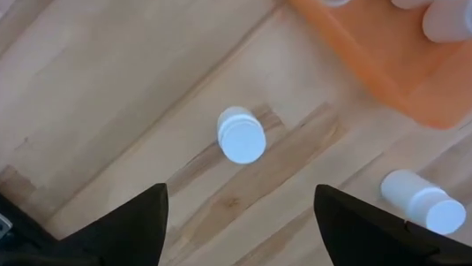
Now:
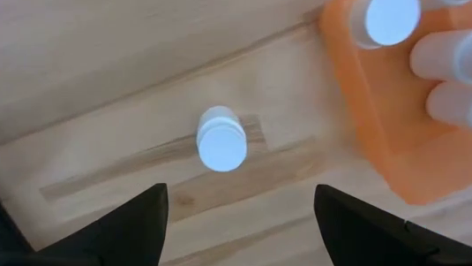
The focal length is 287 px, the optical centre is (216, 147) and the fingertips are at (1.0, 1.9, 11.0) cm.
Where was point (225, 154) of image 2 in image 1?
[248, 146]
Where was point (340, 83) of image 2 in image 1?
[330, 45]
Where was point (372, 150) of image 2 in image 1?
[387, 95]
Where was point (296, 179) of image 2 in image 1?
[325, 148]
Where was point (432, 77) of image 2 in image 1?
[417, 3]
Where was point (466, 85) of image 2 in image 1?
out of view
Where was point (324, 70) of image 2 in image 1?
[311, 39]
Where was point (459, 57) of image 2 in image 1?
out of view
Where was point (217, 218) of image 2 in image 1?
[265, 208]
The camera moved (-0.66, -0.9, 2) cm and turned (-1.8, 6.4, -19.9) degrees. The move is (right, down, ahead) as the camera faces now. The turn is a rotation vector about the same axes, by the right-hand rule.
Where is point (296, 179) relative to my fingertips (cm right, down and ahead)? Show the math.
In image 1: (325, 148)
Lens distortion: small
With the camera's turn undone = (325, 148) rotated by (1.8, -6.4, 19.9) degrees = (285, 170)
Shift in x = 285 - 296 = -11 px
Pixels from centre = 285 - 216 = 69 px
Depth = (focal length * move right - pixels from centre * move ahead) / shift = (287 * (-0.66) - 69 * 2) / (-11) = (-189.42 - 138) / (-11) = -327.42 / (-11) = 29.8 cm
Right of the camera = (x - centre x) * depth / focal length = (296 - 216) * 29.8 / 287 = 8.3 cm
Down from the camera = (y - centre y) * depth / focal length = (179 - 147) * 29.8 / 287 = 3.3 cm
Offset = (right, down, depth) - fingertips = (8.3, 3.3, 29.8) - (1.0, 1.9, 11.0) = (7.3, 1.4, 18.8) cm
Between the fingers? no
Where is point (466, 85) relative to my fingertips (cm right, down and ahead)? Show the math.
In image 1: out of view, so can't triangulate
Estimated depth ≈ 23.8 cm
Right of the camera ≈ 21.0 cm
Down from the camera ≈ -5.2 cm
Offset = (right, down, depth) - fingertips = (21.0, -5.2, 23.8) - (1.0, 1.9, 11.0) = (20.0, -7.1, 12.8) cm
Between the fingers? no
